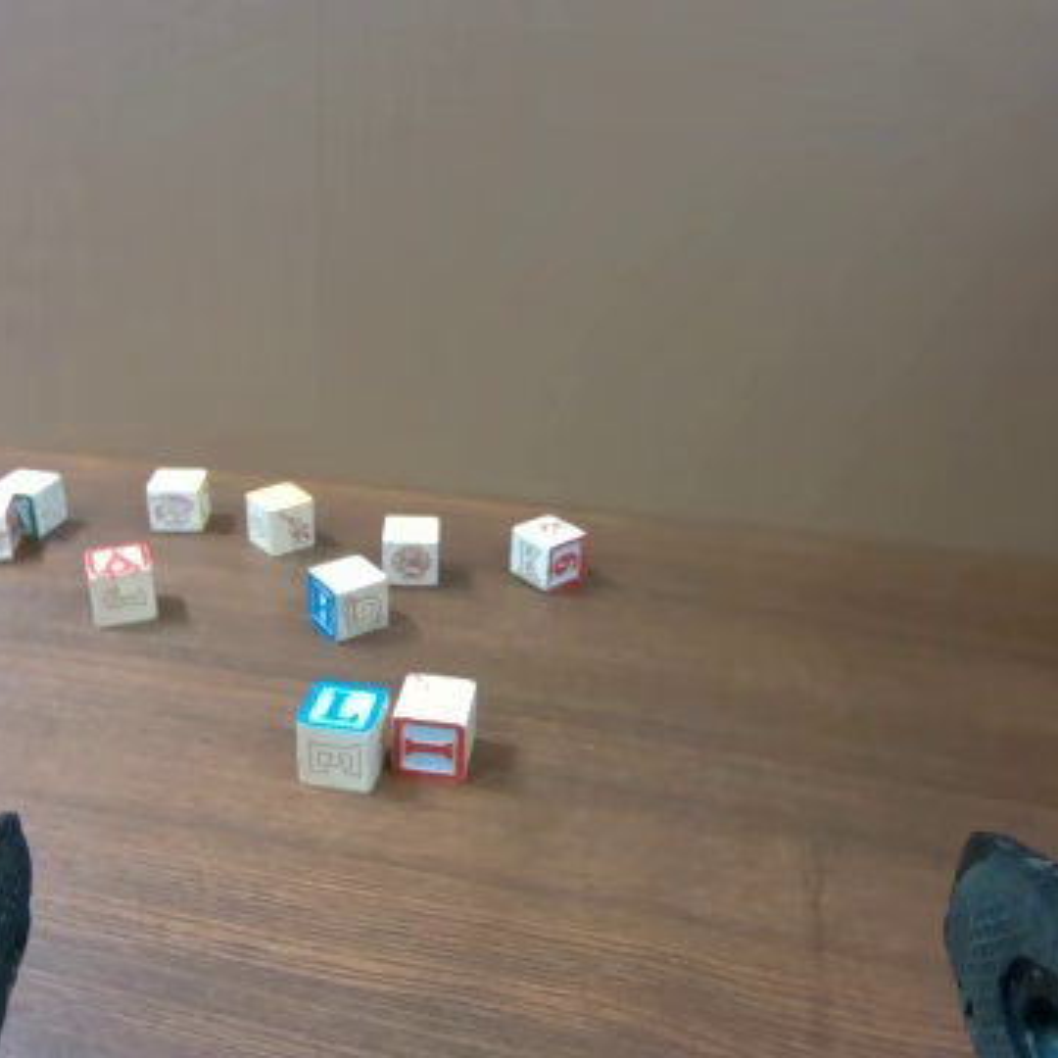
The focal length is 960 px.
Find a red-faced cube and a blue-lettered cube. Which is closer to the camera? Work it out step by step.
Red-faced cube: pixel (430, 739), depth: about 37.9 cm
Blue-lettered cube: pixel (345, 583), depth: about 47.0 cm
Depths: 37.9 < 47.0
Closer to the camera: red-faced cube
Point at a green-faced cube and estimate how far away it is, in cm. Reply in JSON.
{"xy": [33, 486], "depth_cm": 55.6}
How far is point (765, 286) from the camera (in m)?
0.556
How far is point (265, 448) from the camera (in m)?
0.657
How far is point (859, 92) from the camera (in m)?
0.505
